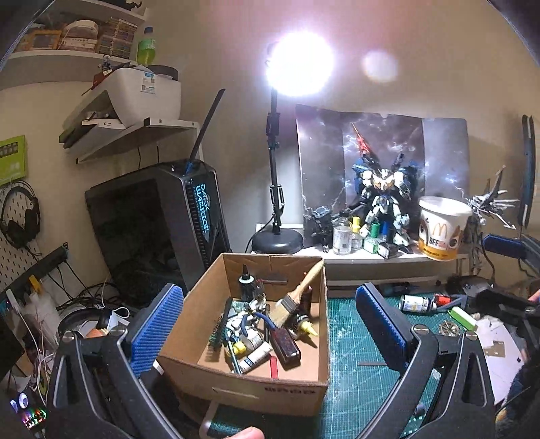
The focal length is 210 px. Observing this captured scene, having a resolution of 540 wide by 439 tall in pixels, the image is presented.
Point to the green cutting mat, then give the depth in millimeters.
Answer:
[354,378], 311 millimeters

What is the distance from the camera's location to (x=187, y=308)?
37.0 centimetres

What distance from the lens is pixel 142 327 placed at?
68 mm

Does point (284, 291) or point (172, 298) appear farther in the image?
point (284, 291)

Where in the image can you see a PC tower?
(159, 223)

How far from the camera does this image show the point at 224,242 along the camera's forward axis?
0.636m

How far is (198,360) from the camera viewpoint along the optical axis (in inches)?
14.90

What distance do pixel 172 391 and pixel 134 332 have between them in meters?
0.419

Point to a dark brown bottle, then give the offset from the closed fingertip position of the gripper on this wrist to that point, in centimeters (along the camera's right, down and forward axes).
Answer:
[285, 348], offset (3.3, 21.5, 24.6)

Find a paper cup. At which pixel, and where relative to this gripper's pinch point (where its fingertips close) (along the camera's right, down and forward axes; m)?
(442,230), offset (0.436, -0.026, 0.261)

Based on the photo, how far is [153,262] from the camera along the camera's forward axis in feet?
1.805

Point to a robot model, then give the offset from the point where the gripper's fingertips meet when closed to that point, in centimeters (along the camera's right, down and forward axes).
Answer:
(381, 203), offset (29.1, -9.6, 35.3)

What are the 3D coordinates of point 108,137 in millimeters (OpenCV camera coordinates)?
(-437, -242, 403)

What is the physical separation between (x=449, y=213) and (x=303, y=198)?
1.260 ft

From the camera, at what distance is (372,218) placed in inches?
19.90

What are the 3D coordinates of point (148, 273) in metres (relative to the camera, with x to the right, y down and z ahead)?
(-0.387, 0.148, 0.577)

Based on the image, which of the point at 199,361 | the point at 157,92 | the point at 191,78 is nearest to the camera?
the point at 199,361

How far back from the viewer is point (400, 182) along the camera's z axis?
0.440 m

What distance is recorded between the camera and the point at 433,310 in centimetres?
42.3

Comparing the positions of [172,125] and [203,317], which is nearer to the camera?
[203,317]

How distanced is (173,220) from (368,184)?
0.508 metres

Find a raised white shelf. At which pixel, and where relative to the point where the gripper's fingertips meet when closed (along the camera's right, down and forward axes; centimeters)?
(371, 257), offset (26.8, 4.5, 36.6)

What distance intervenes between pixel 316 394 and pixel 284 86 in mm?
657
